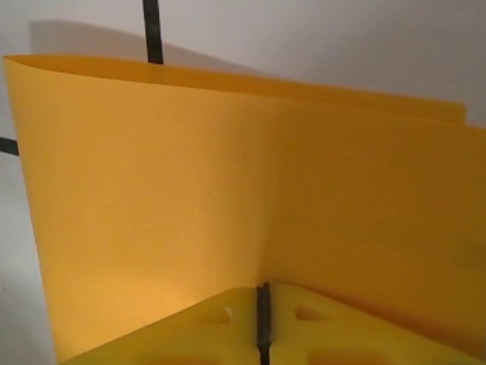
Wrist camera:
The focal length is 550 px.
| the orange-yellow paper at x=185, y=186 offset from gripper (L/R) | left: 1.4 cm |
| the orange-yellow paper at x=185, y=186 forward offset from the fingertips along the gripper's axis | 1.3 cm |
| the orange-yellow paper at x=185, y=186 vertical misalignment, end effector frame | up: 1.7 cm |
